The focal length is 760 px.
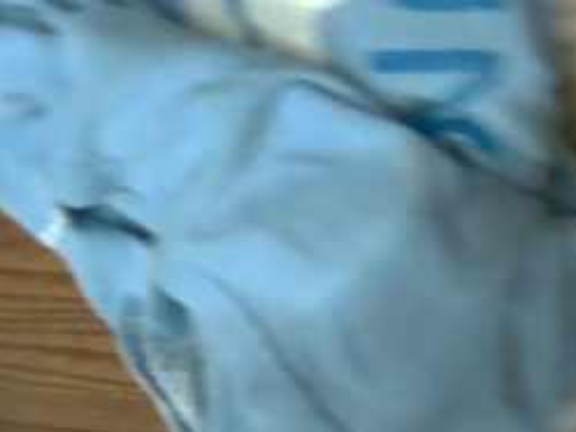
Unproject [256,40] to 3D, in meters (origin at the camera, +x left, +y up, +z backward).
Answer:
(0.008, 0.045, -0.201)

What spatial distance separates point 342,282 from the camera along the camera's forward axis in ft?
0.567

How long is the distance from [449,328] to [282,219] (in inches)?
1.87

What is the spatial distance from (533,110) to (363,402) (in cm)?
7.7

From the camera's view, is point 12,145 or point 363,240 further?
point 12,145

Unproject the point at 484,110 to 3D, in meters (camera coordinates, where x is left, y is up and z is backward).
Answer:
(-0.044, 0.024, -0.169)

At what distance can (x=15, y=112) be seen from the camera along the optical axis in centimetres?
23.5

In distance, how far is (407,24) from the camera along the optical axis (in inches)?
6.94

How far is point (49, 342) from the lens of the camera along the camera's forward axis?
0.972 ft

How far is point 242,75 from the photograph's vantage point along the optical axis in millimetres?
181

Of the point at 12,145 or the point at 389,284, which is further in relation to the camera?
the point at 12,145

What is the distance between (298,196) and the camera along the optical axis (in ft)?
0.590

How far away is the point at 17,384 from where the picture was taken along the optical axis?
30.9 centimetres

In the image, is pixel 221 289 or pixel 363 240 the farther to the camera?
pixel 221 289

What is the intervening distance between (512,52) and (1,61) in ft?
0.452

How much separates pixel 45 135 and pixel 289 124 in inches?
4.24

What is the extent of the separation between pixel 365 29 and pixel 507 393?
0.090 metres

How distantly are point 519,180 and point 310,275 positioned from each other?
0.053 m

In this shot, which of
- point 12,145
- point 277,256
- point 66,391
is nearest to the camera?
point 277,256

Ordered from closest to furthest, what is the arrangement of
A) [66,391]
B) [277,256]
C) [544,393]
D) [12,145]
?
[544,393] → [277,256] → [12,145] → [66,391]

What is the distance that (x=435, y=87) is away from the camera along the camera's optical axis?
173 mm

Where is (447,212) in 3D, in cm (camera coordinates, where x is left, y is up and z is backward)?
(-3.5, 0.1, -16.3)

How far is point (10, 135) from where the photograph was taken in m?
0.264
